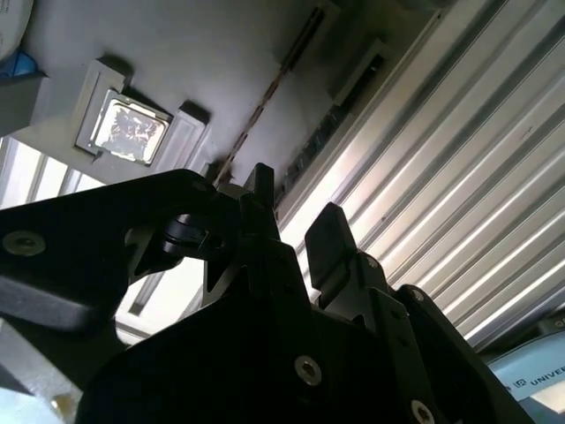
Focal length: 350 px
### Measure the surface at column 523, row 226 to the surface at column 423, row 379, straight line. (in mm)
229 millimetres

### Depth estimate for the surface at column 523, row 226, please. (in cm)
24.8 centimetres

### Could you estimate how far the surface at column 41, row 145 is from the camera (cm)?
20.8 centimetres

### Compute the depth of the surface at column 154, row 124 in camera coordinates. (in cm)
19.7 centimetres

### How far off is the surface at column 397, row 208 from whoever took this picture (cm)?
24.1 centimetres

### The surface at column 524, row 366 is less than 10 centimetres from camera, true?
No

